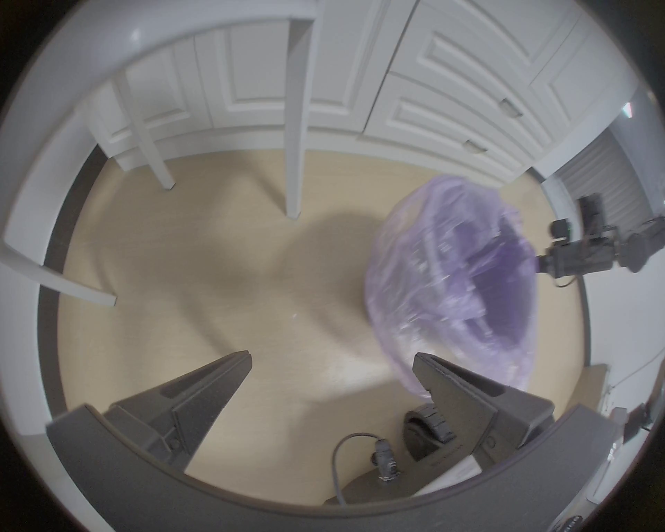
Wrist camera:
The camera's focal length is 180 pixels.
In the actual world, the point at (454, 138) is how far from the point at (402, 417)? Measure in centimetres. 78.1 cm
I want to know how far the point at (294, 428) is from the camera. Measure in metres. 0.266 m
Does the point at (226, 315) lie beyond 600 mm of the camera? No
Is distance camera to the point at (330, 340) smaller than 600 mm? Yes
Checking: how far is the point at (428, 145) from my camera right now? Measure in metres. 0.462 m
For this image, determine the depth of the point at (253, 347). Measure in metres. 0.302 m
